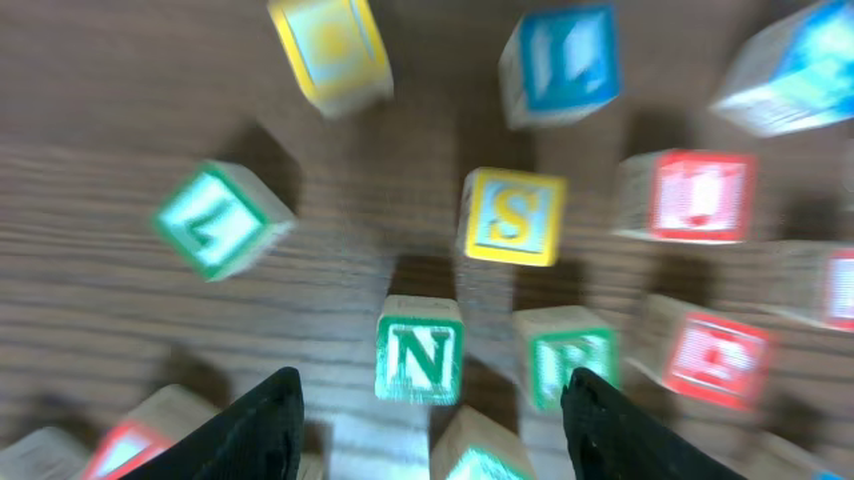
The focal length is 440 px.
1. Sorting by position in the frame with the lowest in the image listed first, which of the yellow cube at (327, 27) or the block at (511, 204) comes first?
the block
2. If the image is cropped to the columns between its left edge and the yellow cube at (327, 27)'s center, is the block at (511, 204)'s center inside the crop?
no
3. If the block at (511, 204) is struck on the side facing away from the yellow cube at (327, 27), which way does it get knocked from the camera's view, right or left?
left
